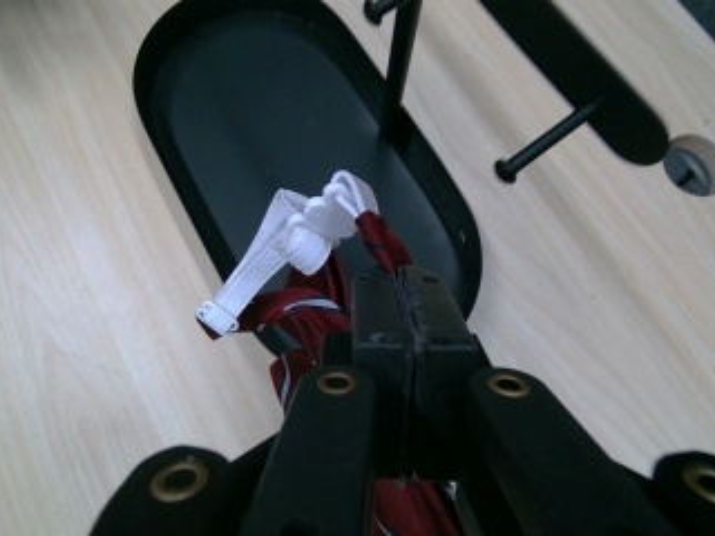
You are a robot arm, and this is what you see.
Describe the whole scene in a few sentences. A black gripper holds a dark red striped fabric item with a white elastic strap attached. Below it is a black tray with rounded ends on a light wood-grain surface. Another black piece with rounded ends and thin black rods are visible toward the top right.
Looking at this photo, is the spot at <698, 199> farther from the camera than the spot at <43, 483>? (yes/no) Yes.
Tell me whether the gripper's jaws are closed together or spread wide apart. Closed together
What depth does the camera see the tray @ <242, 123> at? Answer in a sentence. The tray @ <242, 123> sits about 34.4cm away.
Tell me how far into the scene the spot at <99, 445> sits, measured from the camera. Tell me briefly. Maybe 28.6cm.
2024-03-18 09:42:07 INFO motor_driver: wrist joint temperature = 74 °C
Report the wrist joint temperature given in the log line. 74 °C
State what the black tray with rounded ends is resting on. The black tray is on a light wood-grain surface.
